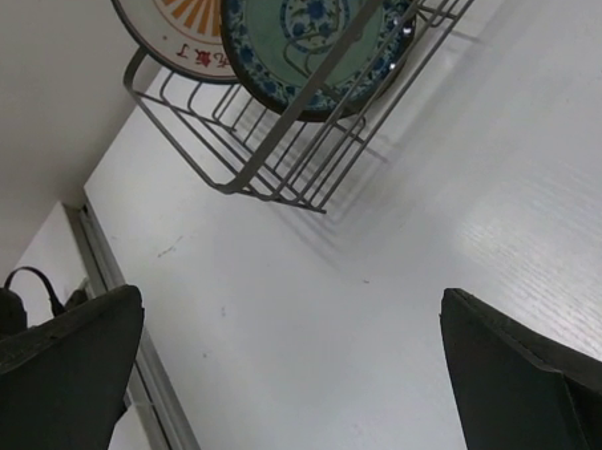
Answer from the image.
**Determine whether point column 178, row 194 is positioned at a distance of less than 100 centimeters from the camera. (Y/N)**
Y

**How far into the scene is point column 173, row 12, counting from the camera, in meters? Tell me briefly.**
The distance from the camera to point column 173, row 12 is 0.461 meters.

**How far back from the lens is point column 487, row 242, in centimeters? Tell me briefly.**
The z-distance from the camera to point column 487, row 242 is 31.8 centimeters.

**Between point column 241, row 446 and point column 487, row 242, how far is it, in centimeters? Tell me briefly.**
The Euclidean distance from point column 487, row 242 to point column 241, row 446 measures 23.2 centimeters.

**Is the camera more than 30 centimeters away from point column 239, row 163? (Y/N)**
Y

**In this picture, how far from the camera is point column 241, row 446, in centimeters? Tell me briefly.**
Seen from the camera, point column 241, row 446 lies at a depth of 38.7 centimeters.

